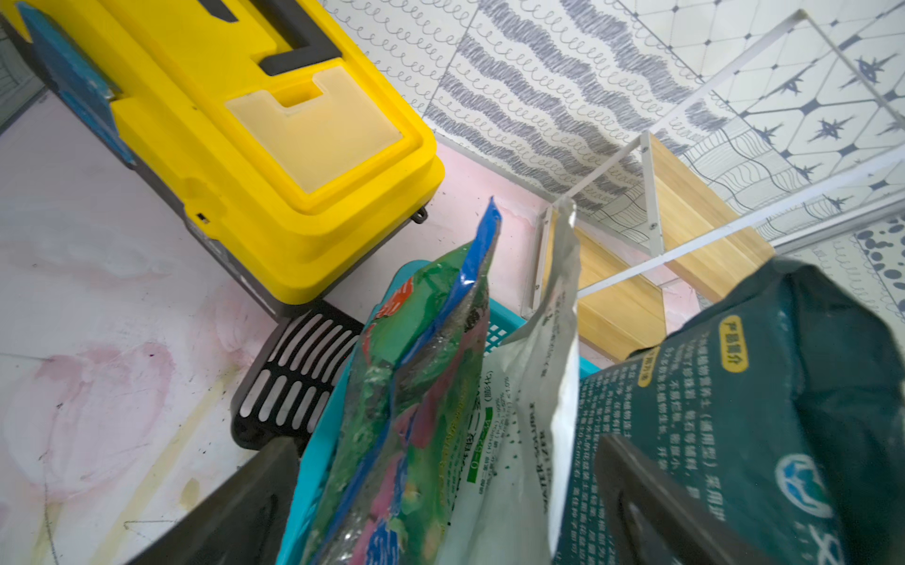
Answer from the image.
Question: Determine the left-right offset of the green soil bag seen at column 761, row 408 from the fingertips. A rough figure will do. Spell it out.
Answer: Right five inches.

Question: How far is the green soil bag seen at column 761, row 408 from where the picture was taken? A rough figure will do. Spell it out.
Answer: Five inches.

